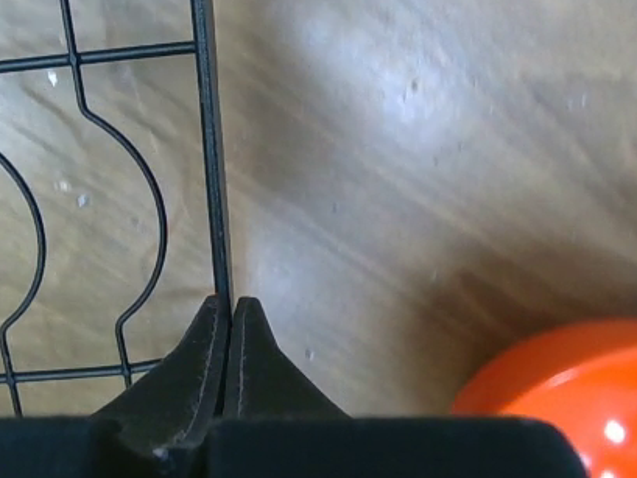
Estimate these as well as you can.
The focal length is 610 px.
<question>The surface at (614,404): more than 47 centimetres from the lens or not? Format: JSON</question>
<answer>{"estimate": false}</answer>
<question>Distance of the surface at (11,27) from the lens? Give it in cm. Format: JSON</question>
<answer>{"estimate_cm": 16.3}</answer>
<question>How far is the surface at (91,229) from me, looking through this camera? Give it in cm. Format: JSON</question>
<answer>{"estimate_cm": 18.7}</answer>
